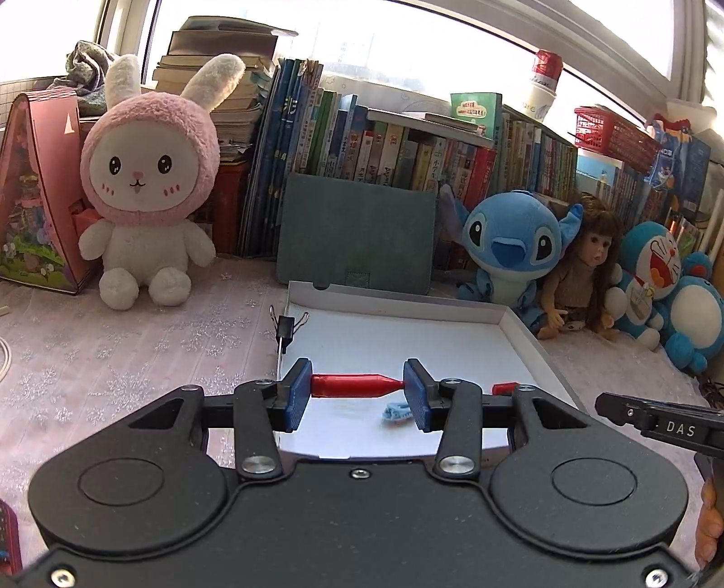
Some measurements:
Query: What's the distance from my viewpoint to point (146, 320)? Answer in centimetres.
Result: 30.7 centimetres
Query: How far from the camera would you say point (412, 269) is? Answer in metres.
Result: 0.472 metres
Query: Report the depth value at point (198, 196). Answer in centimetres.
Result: 33.2 centimetres
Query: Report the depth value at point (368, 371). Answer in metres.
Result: 0.327 metres
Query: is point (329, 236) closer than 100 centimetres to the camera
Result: yes
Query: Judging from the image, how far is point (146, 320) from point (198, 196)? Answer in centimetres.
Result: 14.7 centimetres
